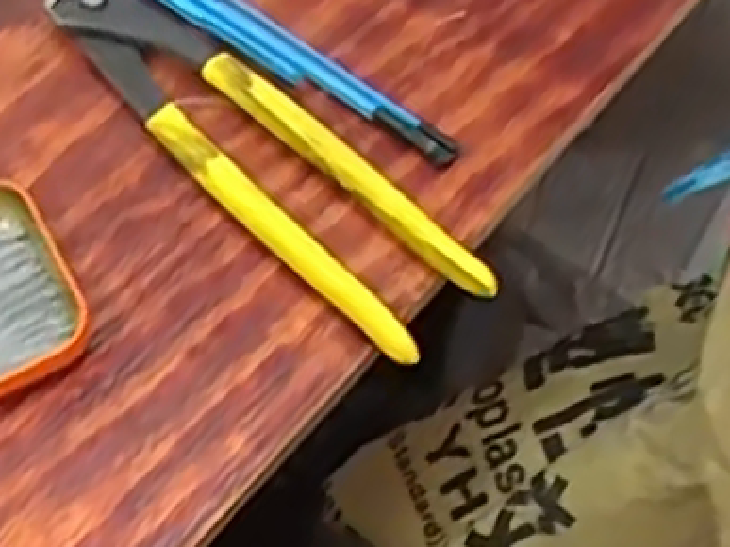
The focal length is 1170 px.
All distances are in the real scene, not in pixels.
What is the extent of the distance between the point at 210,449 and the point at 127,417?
0.096 feet

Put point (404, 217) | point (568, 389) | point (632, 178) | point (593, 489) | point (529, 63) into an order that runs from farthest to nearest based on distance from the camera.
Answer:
point (632, 178)
point (568, 389)
point (593, 489)
point (529, 63)
point (404, 217)

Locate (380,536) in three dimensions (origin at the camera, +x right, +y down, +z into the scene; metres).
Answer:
(0.011, 0.198, 0.883)

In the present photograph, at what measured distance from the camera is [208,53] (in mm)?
443

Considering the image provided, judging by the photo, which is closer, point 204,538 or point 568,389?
point 204,538

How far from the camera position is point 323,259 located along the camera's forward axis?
39.5 cm

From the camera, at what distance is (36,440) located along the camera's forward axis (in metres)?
0.37

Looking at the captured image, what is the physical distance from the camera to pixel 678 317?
82.4 centimetres

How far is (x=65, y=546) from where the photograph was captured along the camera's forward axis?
0.35m

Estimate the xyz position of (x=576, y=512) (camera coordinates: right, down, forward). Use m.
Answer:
(0.111, 0.126, 0.633)

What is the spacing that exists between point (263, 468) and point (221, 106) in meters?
0.14

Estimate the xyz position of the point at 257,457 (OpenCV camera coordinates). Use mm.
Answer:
(-35, 59, 374)

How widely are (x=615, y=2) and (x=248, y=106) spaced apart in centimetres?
16.0

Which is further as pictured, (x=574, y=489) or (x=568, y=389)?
(x=568, y=389)

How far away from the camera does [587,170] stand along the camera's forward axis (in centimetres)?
105.0

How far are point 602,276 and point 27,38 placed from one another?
0.79m

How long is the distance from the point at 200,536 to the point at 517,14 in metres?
0.24

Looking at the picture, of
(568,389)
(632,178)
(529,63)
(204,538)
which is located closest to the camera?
(204,538)

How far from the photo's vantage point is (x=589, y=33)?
1.572ft

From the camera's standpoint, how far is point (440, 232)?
40.6cm

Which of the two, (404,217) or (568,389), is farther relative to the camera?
(568,389)

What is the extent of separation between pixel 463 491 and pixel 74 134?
0.48 m

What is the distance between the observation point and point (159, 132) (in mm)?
430
